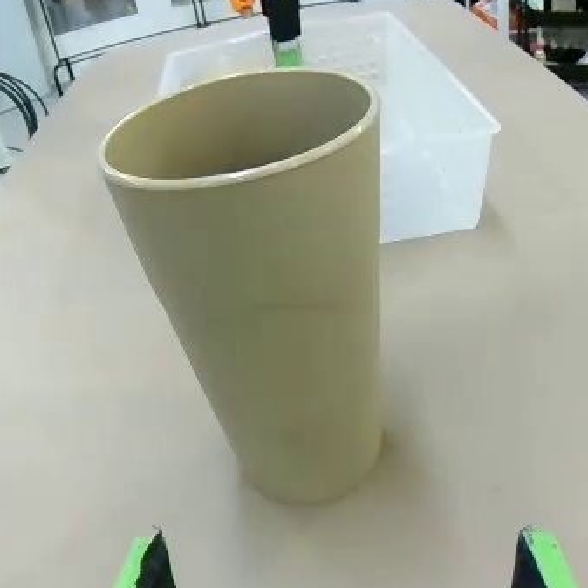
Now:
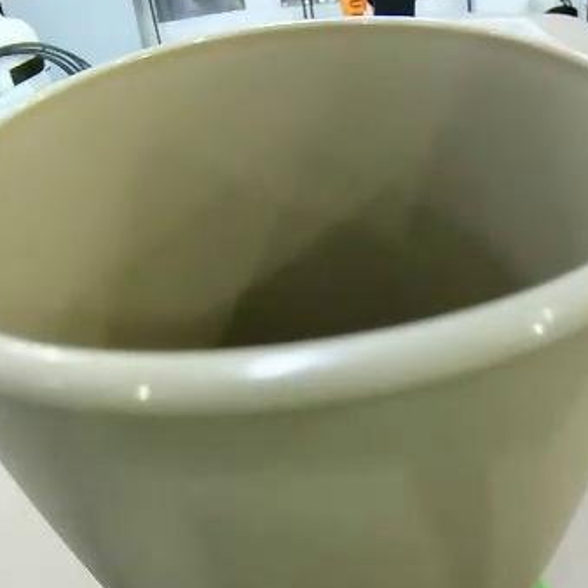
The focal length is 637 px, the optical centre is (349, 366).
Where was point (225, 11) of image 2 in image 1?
[118, 17]
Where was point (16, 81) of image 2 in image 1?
out of view
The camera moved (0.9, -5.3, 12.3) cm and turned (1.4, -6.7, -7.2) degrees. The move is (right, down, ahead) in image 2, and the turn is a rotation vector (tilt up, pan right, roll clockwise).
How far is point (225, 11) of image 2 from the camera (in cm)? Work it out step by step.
In image 1: (118, 17)
Lens distortion: too large to triangulate
Estimated depth ≈ 348.4 cm
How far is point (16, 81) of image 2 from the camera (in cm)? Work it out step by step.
In image 1: out of view, so can't triangulate
Estimated depth ≈ 66.8 cm
